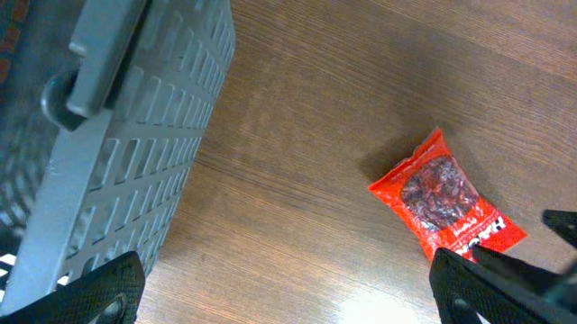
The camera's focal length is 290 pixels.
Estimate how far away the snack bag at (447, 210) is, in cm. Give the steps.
Actual size ≈ 8.7 cm
Edge pixels: (418, 236), (474, 188)
Size in the image = √((474 − 418)² + (236 − 188)²) = 74 px
Distance from the camera = focal length × actual size ÷ size in the image = 290 × 8.7 ÷ 74 = 34.1 cm
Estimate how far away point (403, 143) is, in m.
0.370
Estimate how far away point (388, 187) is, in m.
0.347
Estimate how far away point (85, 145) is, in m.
0.101
